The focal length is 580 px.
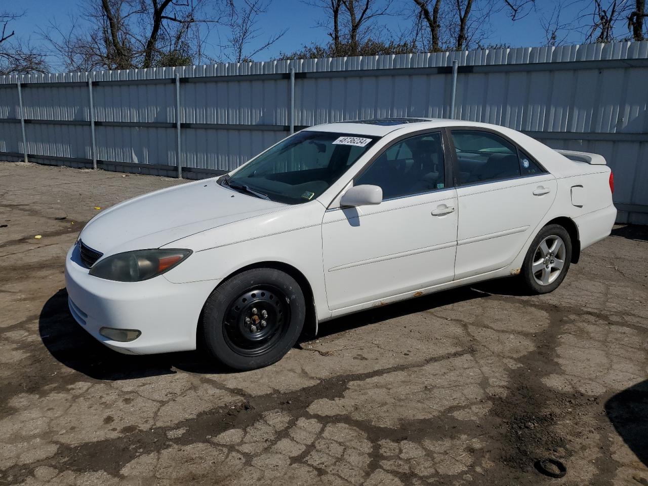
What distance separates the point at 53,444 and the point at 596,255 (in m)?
6.17

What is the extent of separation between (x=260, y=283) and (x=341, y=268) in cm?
62

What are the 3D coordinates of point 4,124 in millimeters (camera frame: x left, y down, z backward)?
(9372, -3486, -16938)

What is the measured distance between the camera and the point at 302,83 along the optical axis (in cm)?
1120

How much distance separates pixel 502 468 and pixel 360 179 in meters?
2.11

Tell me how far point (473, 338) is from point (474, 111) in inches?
236

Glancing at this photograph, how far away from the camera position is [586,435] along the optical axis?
318 centimetres

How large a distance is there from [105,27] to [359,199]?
25161 mm

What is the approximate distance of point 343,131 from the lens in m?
4.70

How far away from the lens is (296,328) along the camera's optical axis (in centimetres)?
388

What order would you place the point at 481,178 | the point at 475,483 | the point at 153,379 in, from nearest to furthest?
the point at 475,483
the point at 153,379
the point at 481,178

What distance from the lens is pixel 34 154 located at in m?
16.4

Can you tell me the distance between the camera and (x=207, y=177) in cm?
1320

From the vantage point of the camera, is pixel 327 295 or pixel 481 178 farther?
pixel 481 178

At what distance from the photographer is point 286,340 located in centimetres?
389

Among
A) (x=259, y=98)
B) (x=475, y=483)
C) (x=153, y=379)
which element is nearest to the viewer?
(x=475, y=483)

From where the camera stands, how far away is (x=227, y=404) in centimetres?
343

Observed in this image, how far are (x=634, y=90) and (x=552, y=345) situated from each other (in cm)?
557

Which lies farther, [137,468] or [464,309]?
[464,309]

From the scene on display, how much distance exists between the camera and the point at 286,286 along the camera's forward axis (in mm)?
3756

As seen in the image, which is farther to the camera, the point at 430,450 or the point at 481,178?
the point at 481,178

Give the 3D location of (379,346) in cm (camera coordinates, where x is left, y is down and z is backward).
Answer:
(-41, 77, -430)

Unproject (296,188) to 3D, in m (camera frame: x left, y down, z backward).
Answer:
(0.20, -0.40, -4.23)
